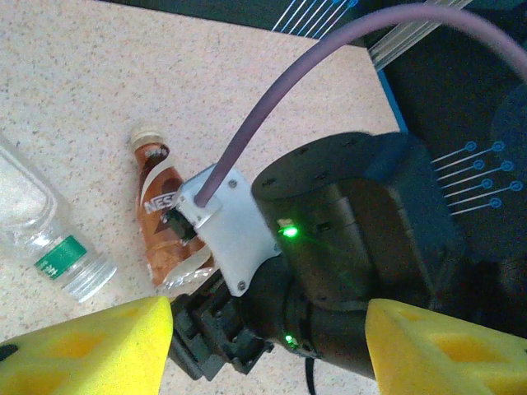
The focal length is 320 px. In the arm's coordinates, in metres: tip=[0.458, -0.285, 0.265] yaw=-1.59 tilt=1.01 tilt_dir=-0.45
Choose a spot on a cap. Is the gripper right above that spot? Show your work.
Cap: pixel (145, 133)
Where the gripper would land: (116, 326)
Error right in the picture: about -0.009 m, after correcting for the viewing angle (in raw pixels, the point is right of the landing spot)
Error up in the picture: about 0.192 m
Picture right, in the arm's axes = (cos(yaw), sin(yaw)) = (cos(-1.59), sin(-1.59)) = (-0.019, -1.000)
Picture up, in the arm's axes = (-sin(yaw), cos(yaw)) = (1.000, -0.019)
Move = error right * picture right + error up * picture up = -0.009 * (-0.019, -1.000) + 0.192 * (1.000, -0.019) = (0.192, 0.005) m
Goal = tip + move = (0.458, -0.285) + (0.192, 0.005) = (0.650, -0.280) m
Distance to move = sqrt(0.192^2 + 0.005^2) = 0.192 m
Lined up (within 0.02 m)? 0.192 >= 0.02, so no
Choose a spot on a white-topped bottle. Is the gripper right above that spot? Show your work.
White-topped bottle: pixel (37, 232)
Where the gripper would land: (116, 326)
Error right in the picture: about -0.075 m
Error up in the picture: about 0.062 m
Picture right, in the arm's axes = (cos(yaw), sin(yaw)) = (cos(-1.59), sin(-1.59)) = (-0.019, -1.000)
Picture up, in the arm's axes = (-sin(yaw), cos(yaw)) = (1.000, -0.019)
Move = error right * picture right + error up * picture up = -0.075 * (-0.019, -1.000) + 0.062 * (1.000, -0.019) = (0.063, 0.074) m
Goal = tip + move = (0.458, -0.285) + (0.063, 0.074) = (0.521, -0.211) m
Distance to move = sqrt(0.063^2 + 0.074^2) = 0.097 m
Lined up (within 0.02 m)? 0.097 >= 0.02, so no
